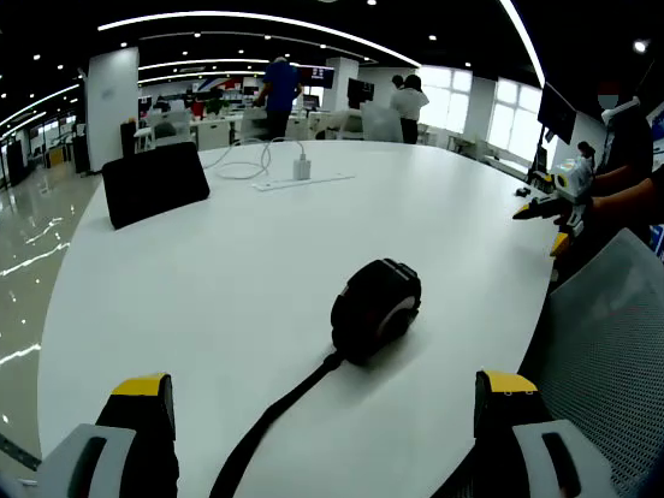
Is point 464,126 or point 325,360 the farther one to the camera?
point 464,126

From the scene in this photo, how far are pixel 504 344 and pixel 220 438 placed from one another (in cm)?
31.2

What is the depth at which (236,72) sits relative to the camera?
530.0cm

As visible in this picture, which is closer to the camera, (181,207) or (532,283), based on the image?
(532,283)

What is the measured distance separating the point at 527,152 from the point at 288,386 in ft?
19.139

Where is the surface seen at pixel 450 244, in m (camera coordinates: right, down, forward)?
(0.214, -0.008, 0.428)

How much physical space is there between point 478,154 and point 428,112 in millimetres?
1934

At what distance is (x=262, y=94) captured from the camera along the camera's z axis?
2799mm

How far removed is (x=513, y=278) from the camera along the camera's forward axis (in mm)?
358

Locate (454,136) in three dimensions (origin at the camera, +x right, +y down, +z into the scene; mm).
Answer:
(2638, -2454, 4717)

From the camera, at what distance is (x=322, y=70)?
3.562m

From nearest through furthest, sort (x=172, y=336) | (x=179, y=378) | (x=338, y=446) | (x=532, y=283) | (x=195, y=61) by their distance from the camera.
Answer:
(x=338, y=446) → (x=179, y=378) → (x=172, y=336) → (x=532, y=283) → (x=195, y=61)

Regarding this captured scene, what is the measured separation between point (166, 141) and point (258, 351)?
3.275m

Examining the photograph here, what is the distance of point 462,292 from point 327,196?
350 millimetres

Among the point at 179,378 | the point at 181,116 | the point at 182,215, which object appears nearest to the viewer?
the point at 179,378

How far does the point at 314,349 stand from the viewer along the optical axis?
0.762 ft

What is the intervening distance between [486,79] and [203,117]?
5631 mm

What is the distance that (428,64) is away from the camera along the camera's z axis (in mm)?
4850

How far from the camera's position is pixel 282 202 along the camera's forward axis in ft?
1.660

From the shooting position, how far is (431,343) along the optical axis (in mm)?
245

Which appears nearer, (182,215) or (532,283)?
(532,283)

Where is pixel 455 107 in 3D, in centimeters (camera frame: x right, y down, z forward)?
(287.1, -333.1, 483.0)

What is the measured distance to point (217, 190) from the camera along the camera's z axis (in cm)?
53.6
